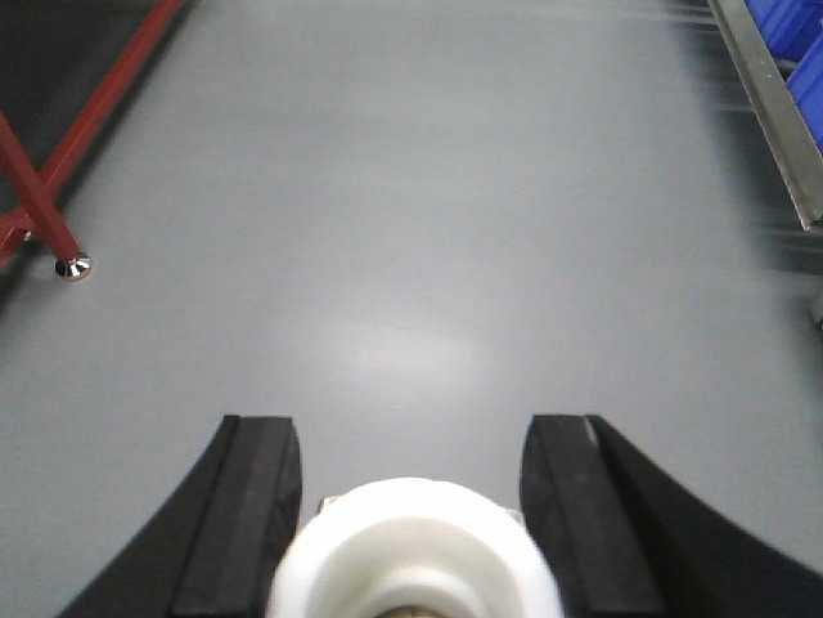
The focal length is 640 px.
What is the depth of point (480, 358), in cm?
135.9
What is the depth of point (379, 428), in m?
1.252
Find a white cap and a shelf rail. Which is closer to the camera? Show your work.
White cap: pixel (419, 547), depth: about 10.9 cm
Shelf rail: pixel (770, 115), depth: about 150.3 cm
Depths: 10.9 < 150.3
Closer: white cap
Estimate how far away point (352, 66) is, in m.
2.061
